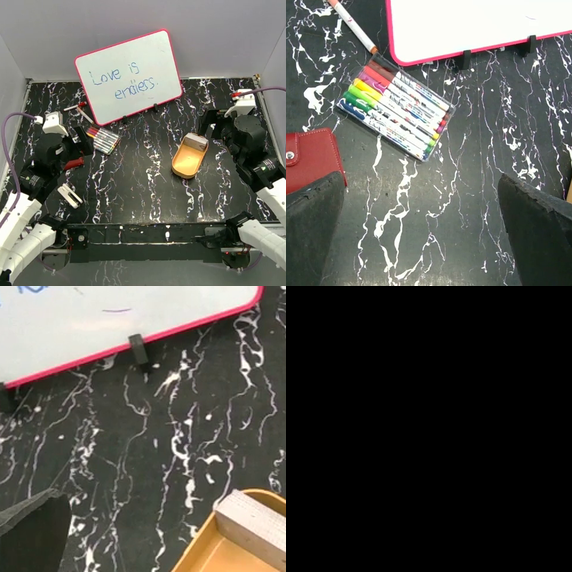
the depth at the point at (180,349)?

552 mm.

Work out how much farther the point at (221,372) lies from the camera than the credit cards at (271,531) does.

156 mm.

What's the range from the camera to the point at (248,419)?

488 mm.

